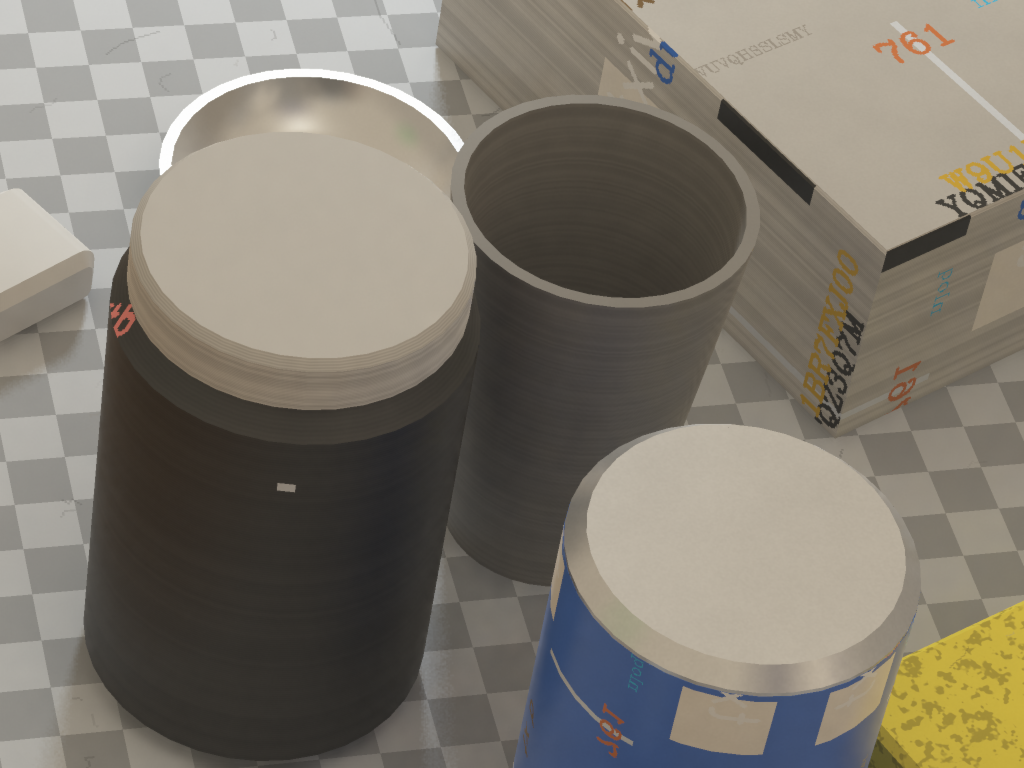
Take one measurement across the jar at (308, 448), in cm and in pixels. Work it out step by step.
Real span ~ 7.7 cm
Endpoints: (99, 431), (457, 461)
Span in the image = sqrt((457 - 99)**2 + (461 - 431)**2) = 359 px
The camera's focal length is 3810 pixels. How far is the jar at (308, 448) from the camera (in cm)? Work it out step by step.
Depth = focal length * real span / span in the image = 3810 * 7.7 / 359 = 81.7 cm
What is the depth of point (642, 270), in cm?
89.9
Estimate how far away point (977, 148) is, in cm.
94.2
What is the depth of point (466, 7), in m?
1.02
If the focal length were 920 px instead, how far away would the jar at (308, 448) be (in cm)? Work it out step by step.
Depth = focal length * real span / span in the image = 920 * 7.7 / 359 = 19.7 cm
